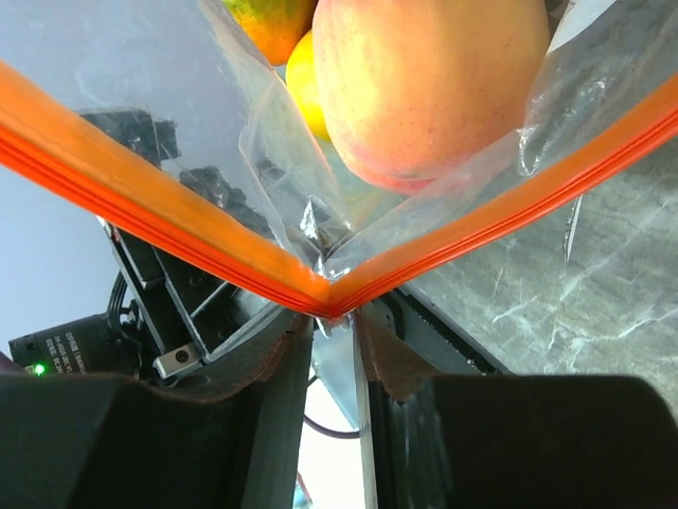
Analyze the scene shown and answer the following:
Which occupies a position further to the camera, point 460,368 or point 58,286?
point 58,286

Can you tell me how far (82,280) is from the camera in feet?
1.979

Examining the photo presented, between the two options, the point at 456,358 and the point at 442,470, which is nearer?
the point at 442,470

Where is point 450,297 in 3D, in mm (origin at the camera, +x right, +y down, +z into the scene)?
(75, 33, 301)

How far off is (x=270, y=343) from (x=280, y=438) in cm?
2.3

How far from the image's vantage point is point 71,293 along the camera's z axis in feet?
1.977

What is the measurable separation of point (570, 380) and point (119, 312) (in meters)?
0.264

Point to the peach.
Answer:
(424,85)

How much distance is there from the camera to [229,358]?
0.088 metres

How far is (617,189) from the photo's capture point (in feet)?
0.510

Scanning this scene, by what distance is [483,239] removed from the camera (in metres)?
0.113

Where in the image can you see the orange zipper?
(159,212)

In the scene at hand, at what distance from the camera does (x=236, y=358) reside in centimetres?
8.8

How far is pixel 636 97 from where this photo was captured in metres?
0.134

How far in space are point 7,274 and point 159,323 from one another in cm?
50.4

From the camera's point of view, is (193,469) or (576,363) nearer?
(193,469)

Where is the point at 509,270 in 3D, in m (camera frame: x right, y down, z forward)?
(0.090, 0.010, 0.231)

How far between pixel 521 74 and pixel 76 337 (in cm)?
26.0

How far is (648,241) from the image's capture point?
0.153m
